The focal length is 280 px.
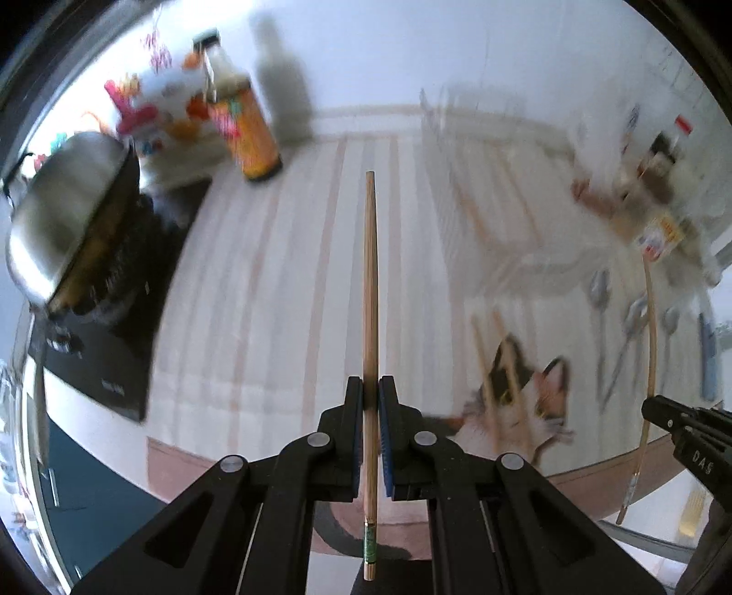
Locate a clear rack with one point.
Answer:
(494, 192)

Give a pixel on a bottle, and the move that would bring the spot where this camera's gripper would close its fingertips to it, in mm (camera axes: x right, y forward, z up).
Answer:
(250, 133), offset (-144, 148, 258)

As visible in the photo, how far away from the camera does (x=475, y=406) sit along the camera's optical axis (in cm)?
24.0

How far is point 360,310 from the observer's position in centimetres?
28.5

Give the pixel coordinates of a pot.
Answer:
(69,215)

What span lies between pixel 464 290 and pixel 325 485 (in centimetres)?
25.6

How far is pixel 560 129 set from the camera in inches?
12.13

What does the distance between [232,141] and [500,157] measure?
0.382 metres

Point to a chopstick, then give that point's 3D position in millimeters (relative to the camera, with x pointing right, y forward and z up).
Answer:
(369, 298), at (2, 133, 7)

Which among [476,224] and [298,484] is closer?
[298,484]

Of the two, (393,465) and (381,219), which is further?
(381,219)

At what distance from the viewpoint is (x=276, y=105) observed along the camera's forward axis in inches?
13.19

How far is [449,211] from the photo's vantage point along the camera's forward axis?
0.319 m

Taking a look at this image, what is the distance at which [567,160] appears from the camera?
34.4cm

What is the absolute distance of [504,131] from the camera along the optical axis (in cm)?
34.1

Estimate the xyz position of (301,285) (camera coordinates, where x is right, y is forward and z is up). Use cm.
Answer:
(-6.9, 30.0, 2.9)

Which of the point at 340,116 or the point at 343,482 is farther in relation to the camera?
the point at 340,116

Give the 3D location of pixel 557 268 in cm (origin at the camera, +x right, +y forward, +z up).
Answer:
(23.3, 28.0, 5.3)

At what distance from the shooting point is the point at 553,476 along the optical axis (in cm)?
20.2

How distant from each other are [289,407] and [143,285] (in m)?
0.295

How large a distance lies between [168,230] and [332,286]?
12.05 inches
